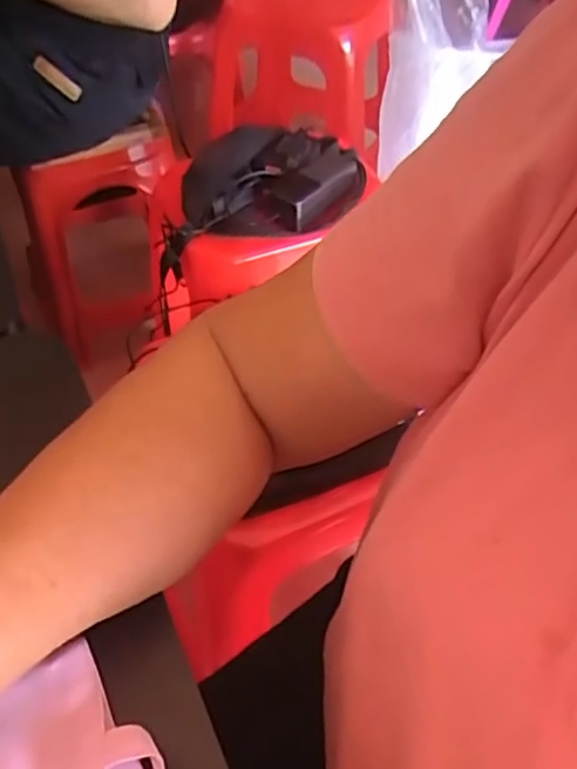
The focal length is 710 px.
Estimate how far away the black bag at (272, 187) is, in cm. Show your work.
Edge pixels: (182, 184), (363, 188)
Actual size ≈ 25.5 cm
Size in pixels = √((363 − 182)² + (188 − 184)²) = 181 px
Distance from the camera = focal length × actual size ÷ size in pixels = 710 × 25.5 ÷ 181 = 100.0 cm
